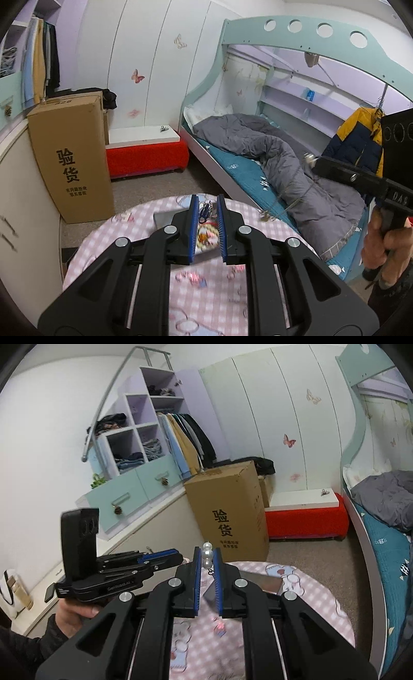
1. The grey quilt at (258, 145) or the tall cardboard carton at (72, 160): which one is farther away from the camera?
grey quilt
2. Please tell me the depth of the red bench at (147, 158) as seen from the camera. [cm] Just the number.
129.9
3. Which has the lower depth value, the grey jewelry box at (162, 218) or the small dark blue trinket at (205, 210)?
small dark blue trinket
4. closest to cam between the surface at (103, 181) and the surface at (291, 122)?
surface at (103, 181)
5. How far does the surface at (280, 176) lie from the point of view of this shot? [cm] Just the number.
91.6
